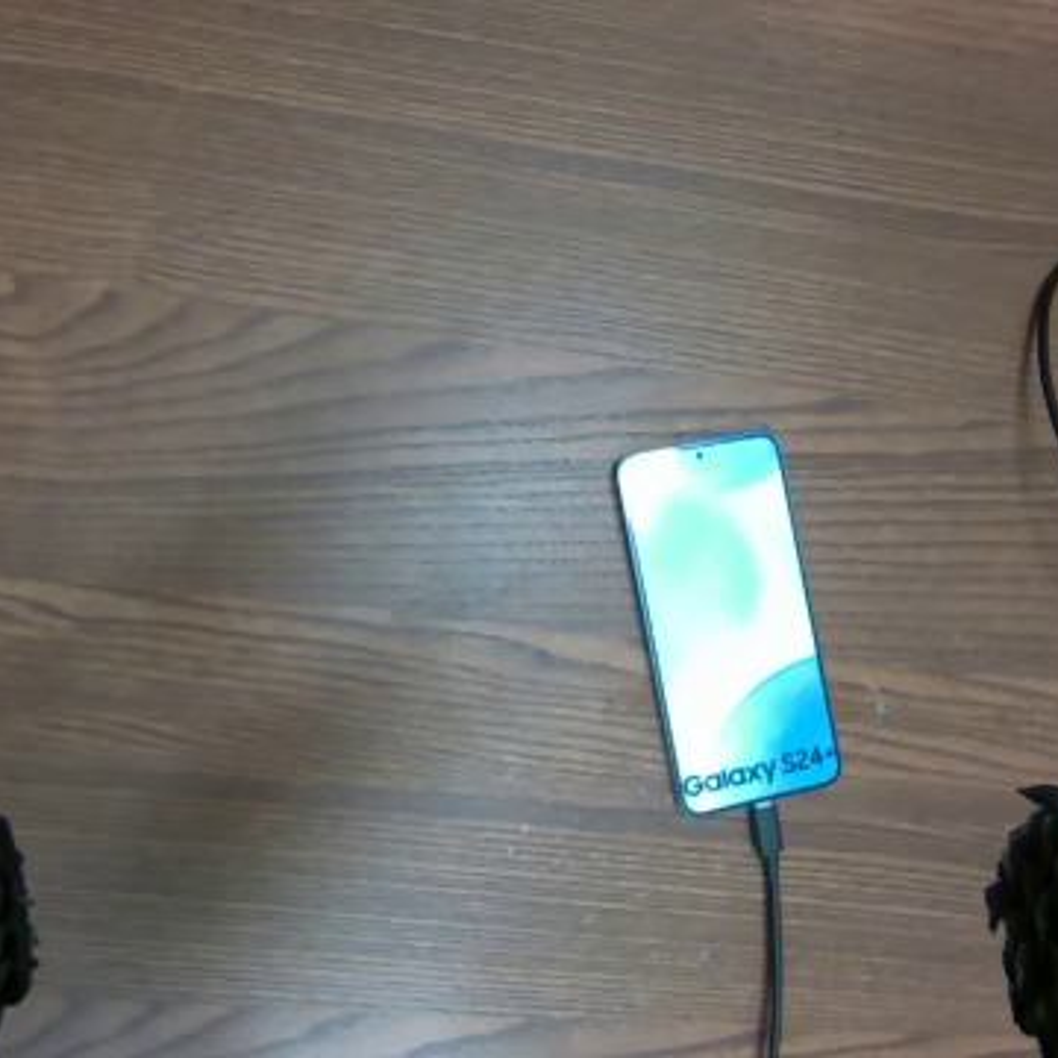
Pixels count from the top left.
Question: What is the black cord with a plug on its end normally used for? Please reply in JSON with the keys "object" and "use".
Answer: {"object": "black cable", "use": "carrying power or data to a device"}

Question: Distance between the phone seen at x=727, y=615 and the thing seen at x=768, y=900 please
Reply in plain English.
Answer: Straight-line distance, the phone seen at x=727, y=615 to the thing seen at x=768, y=900: 12.8 centimeters.

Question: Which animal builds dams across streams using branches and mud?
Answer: Beavers build dams across streams using branches and mud.

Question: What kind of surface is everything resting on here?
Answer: A brown wood-grain surface

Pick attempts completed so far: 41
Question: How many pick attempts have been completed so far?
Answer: So far, 41 pick attempts have been completed.

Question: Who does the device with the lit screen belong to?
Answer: Can't tell from the photo

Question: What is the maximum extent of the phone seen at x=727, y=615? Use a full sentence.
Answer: The estimate for the length of the phone seen at x=727, y=615 is 15.5 centimeters.

